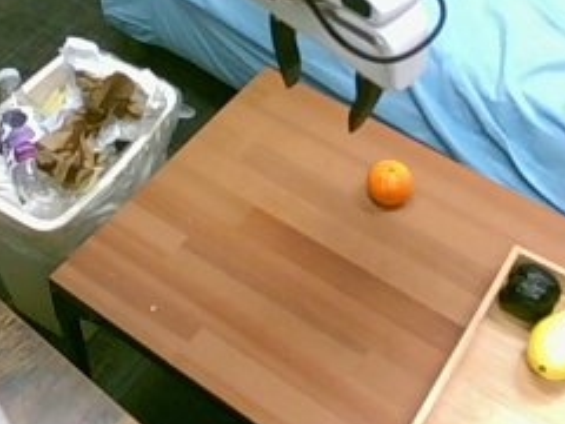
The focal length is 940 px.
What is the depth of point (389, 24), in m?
0.755
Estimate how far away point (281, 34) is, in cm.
91.0
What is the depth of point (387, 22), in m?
0.755
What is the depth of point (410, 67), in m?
0.788
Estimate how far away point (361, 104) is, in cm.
86.6
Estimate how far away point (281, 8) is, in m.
0.870
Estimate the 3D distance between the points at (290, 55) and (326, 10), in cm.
10.9
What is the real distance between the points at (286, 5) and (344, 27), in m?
0.076
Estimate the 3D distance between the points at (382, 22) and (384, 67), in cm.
4.9
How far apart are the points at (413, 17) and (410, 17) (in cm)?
0.2
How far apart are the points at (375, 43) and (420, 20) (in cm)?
4.1
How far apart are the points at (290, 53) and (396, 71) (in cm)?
16.0
